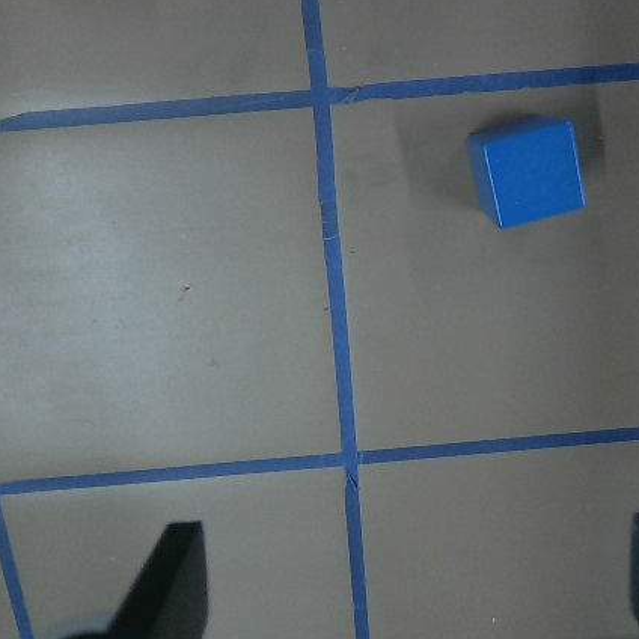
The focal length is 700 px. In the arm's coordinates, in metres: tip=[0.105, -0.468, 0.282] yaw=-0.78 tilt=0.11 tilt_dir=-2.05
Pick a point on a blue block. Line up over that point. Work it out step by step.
Blue block: pixel (525, 160)
Where the gripper would land: (366, 274)
Offset right in the image ~ 0.085 m
Offset up in the image ~ 0.072 m
Image right, in the arm's axes = (cos(yaw), sin(yaw)) = (cos(-0.78), sin(-0.78)) = (0.711, -0.703)
Image up, in the arm's axes = (-sin(yaw), cos(yaw)) = (0.703, 0.711)
Move = offset right * image right + offset up * image up = 0.085 * (0.711, -0.703) + 0.072 * (0.703, 0.711) = (0.111, -0.009) m
Goal = tip + move = (0.105, -0.468) + (0.111, -0.009) = (0.216, -0.477) m
Length of the move = sqrt(0.111**2 + (-0.009)**2) = 0.111 m
Lined up before moving (within 0.02 m)? 0.111 >= 0.02, so no
